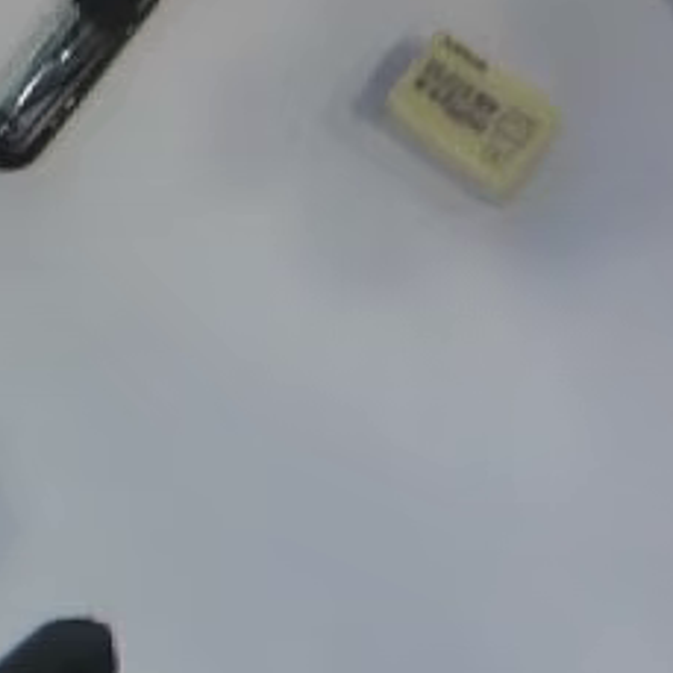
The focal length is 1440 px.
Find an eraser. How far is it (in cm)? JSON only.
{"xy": [465, 116], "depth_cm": 29.5}
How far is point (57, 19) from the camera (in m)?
0.293
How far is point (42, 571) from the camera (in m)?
0.277
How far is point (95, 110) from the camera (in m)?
0.293
